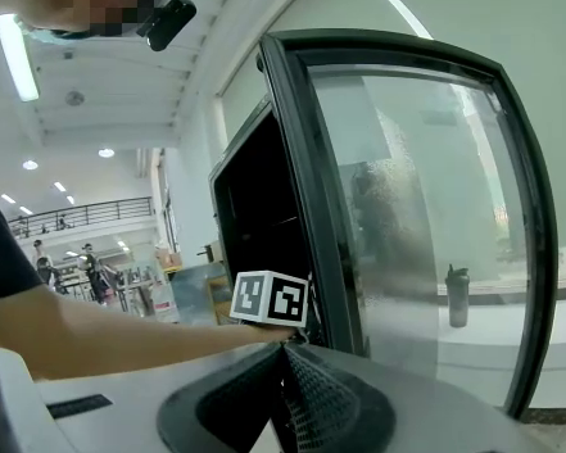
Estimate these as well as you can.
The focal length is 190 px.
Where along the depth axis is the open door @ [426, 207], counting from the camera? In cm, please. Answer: 20.2 centimeters.
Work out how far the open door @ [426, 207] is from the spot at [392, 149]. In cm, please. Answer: 8.2 centimeters.
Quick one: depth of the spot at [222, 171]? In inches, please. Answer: 16.7 inches.
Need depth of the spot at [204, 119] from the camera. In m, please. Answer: 1.847 meters.
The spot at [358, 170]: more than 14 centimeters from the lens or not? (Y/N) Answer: Y.
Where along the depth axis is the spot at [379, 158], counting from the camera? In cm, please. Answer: 18.7 centimeters.
